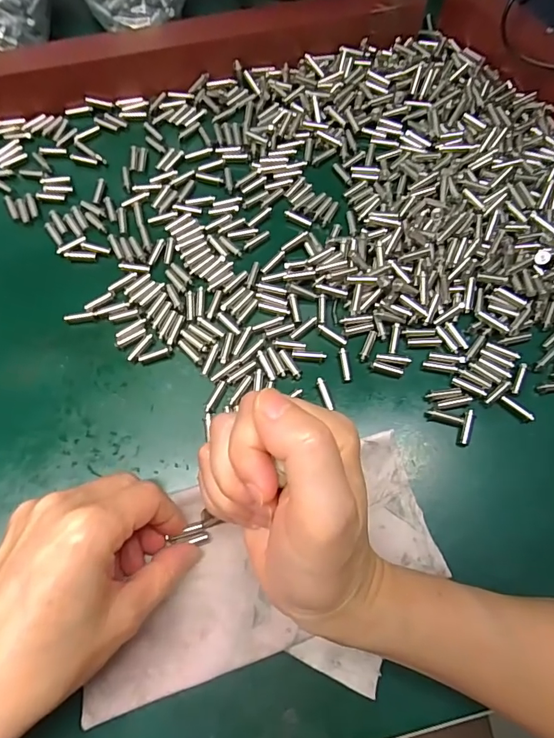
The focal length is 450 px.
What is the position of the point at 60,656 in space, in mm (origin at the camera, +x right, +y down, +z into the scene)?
(-80, 106, 166)

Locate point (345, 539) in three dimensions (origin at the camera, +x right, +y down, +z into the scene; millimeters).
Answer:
(23, 58, 152)

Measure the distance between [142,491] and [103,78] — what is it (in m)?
0.316

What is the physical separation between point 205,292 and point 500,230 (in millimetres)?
199

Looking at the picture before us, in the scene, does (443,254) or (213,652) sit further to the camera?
(443,254)

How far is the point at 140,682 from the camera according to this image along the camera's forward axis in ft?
0.723

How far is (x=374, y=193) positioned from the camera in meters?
0.314

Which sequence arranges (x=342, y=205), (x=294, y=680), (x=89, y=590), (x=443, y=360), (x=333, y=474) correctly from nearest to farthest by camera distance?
1. (x=333, y=474)
2. (x=89, y=590)
3. (x=294, y=680)
4. (x=443, y=360)
5. (x=342, y=205)

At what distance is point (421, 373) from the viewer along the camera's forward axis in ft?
0.901

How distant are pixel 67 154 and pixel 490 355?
0.329 metres

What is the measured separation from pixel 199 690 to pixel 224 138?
0.350m

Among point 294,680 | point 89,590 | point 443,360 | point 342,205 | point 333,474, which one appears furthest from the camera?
point 342,205

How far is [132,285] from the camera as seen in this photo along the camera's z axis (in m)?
0.295

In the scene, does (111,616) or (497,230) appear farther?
(497,230)

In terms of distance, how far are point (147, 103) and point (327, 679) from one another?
0.401m

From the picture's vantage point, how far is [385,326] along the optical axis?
283 mm

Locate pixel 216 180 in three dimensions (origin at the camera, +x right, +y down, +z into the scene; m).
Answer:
(-0.044, -0.136, 0.324)

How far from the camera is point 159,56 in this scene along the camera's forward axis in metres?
0.337

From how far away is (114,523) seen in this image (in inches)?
7.21

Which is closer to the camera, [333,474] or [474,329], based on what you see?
[333,474]

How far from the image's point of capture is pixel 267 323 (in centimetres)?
28.3

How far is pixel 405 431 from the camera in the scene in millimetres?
263

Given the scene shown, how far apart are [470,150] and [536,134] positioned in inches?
2.00
